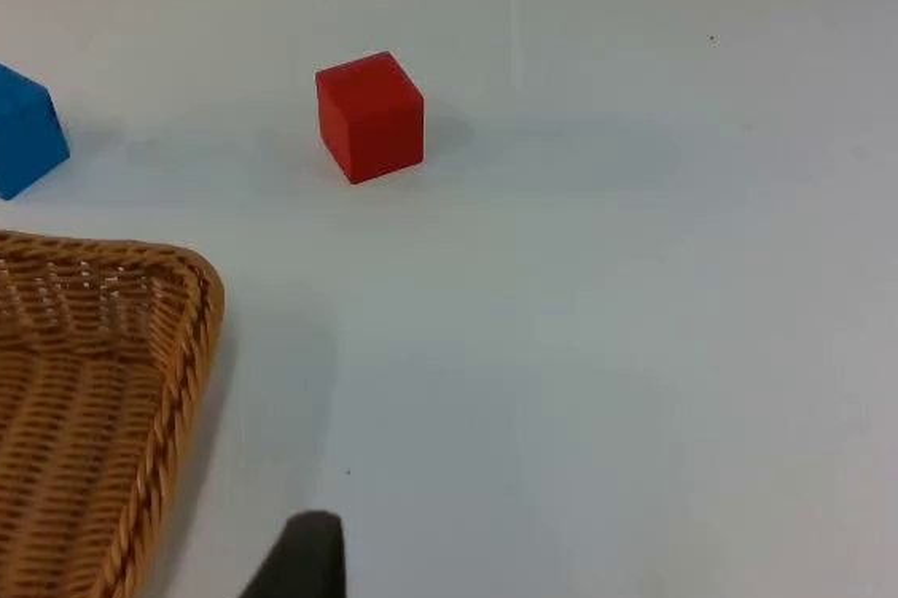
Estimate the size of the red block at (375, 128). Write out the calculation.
Real size ≈ 6.8 cm
Edge pixels: (353, 60), (390, 172)
Size in pixels = √((390 - 353)² + (172 - 60)²) = 118 px
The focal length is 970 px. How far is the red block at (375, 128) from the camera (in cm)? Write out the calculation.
Distance from the camera = focal length × real size / size in pixels = 970 × 6.8 / 118 = 55.9 cm
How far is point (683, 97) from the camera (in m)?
0.634
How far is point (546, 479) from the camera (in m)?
0.446
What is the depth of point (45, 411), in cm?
45.3
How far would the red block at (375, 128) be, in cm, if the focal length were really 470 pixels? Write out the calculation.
Distance from the camera = focal length × real size / size in pixels = 470 × 6.8 / 118 = 27.1 cm
